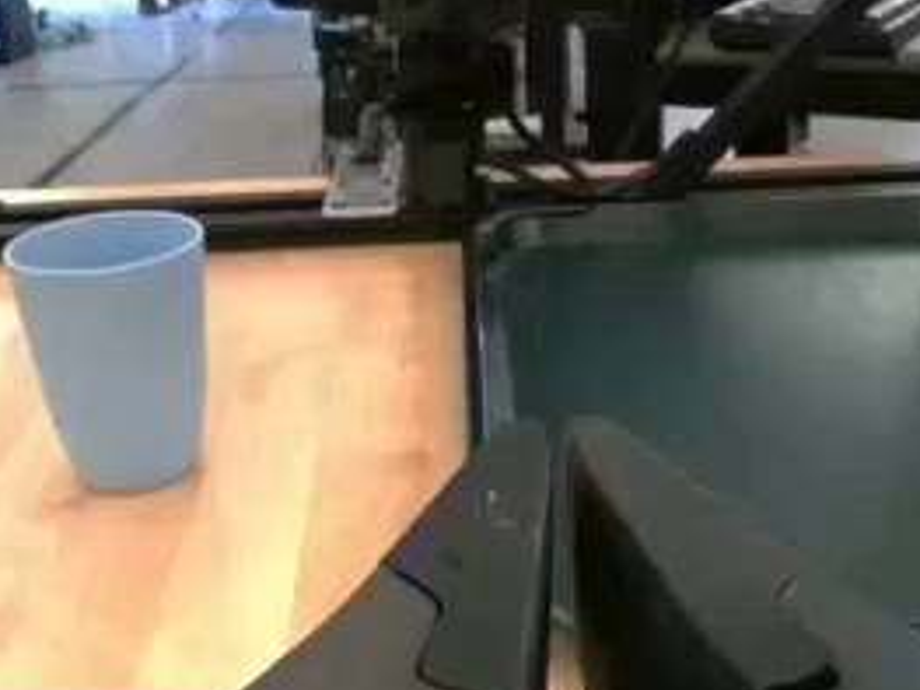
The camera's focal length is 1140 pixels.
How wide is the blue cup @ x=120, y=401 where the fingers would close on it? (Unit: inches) 2.6
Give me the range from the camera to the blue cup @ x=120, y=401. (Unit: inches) 18.0
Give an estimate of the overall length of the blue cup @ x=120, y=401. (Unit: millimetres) 116
